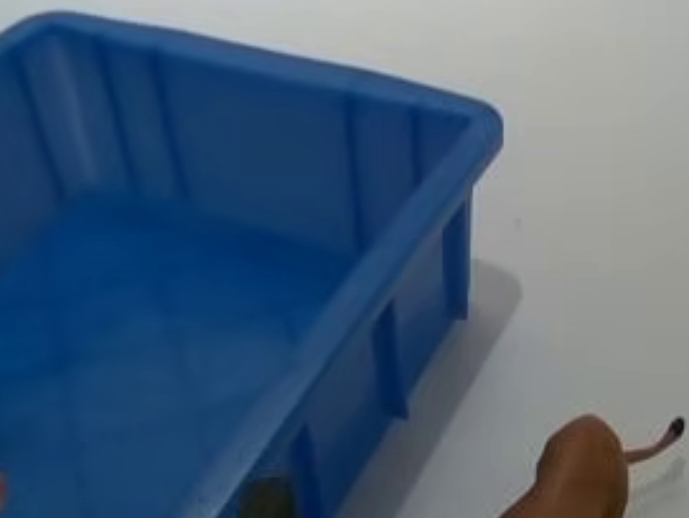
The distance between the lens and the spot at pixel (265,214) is 364 mm.
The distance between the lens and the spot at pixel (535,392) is 308 mm.
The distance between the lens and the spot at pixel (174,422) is 310 mm.
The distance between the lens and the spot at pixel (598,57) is 446 mm.
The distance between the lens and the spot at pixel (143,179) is 382 mm.
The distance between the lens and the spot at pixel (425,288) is 295 mm.
